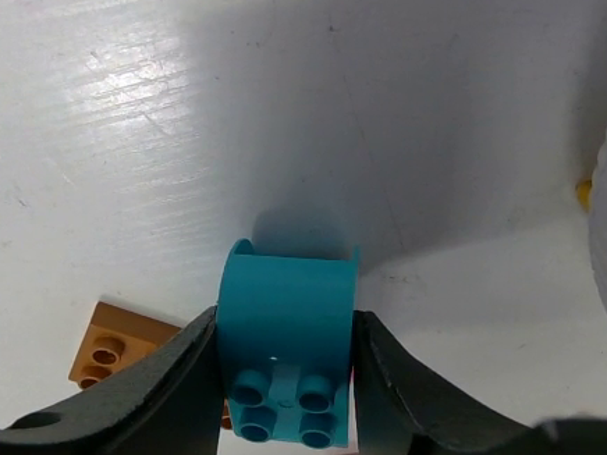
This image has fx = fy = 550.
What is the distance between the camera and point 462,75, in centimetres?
12.5 centimetres from the camera.
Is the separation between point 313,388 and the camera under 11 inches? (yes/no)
yes
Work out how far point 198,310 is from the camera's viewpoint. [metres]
About 0.173 metres from the camera.
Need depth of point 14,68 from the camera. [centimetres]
I'd say 12.4 centimetres.
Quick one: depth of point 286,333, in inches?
It's about 5.1 inches away.
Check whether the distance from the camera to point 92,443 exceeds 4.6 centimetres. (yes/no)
yes
